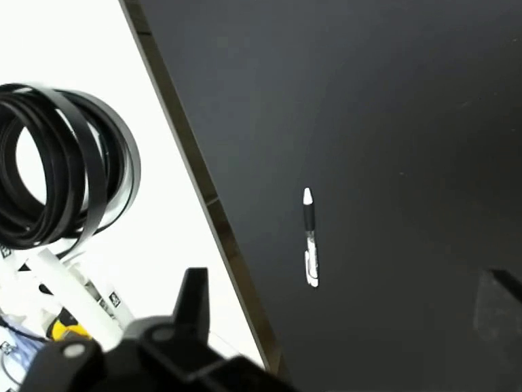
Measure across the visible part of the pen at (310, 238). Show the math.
Real size: about 13.1 cm
Edges: (308, 188), (312, 286)
Size in the image = sqrt((312 - 308)^2 + (286 - 188)^2) = 98 px
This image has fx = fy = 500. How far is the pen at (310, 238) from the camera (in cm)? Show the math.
Distance = focal length * real size / size in the image = 500 * 13.1 / 98 = 66.8 cm
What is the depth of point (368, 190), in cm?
60.0
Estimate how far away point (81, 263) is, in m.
0.69
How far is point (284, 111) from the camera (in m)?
0.59
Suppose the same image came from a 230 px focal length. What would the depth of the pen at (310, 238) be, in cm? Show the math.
Distance = focal length * real size / size in the image = 230 * 13.1 / 98 = 30.7 cm
